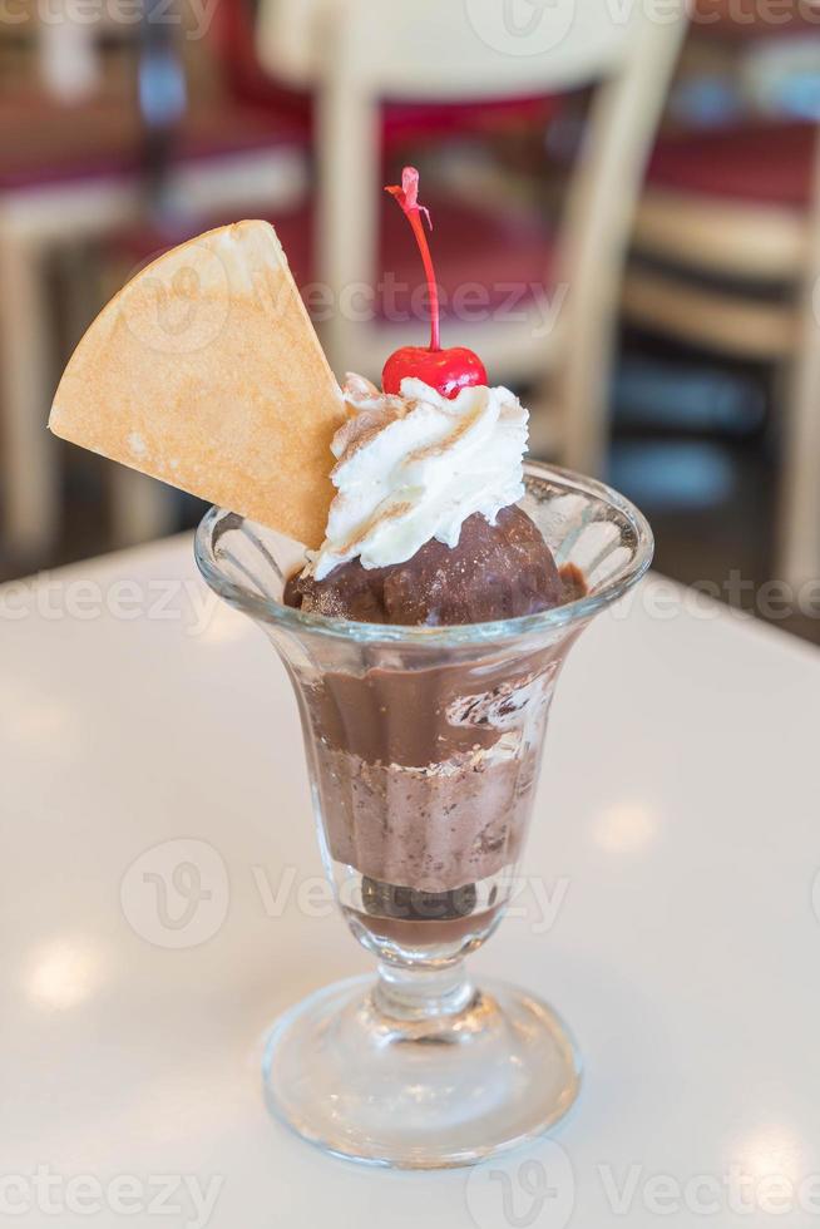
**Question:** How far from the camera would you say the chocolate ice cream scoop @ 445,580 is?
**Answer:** 57 cm

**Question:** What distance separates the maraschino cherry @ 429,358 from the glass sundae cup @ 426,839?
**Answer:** 11 cm

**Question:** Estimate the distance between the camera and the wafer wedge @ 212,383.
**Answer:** 56 cm

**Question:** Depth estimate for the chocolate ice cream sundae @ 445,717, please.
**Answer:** 55 cm

